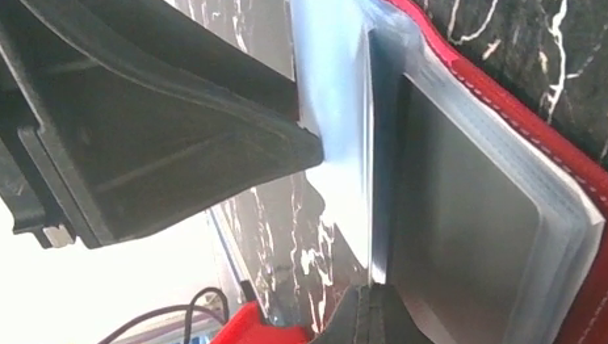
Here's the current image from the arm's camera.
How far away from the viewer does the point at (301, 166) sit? 21.4 cm
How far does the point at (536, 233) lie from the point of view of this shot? 9.6 cm
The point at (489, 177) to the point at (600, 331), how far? 3.5 cm
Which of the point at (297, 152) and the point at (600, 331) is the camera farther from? the point at (297, 152)
